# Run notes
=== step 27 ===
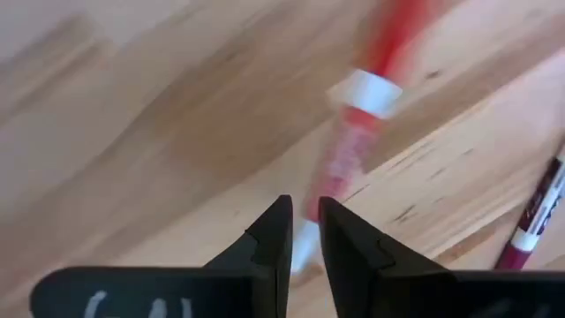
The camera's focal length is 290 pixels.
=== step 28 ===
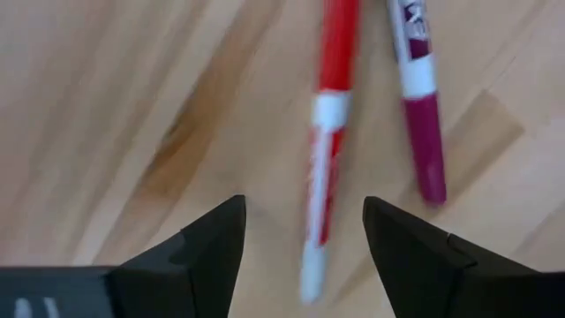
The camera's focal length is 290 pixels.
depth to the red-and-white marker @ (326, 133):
10.2 cm.
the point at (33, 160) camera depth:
9.5 cm.
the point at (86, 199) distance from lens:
10.3 cm.
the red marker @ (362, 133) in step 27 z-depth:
11.2 cm.
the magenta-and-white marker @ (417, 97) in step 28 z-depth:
10.0 cm.
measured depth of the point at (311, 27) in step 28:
9.5 cm.
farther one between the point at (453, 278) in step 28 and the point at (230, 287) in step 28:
The point at (230, 287) in step 28.
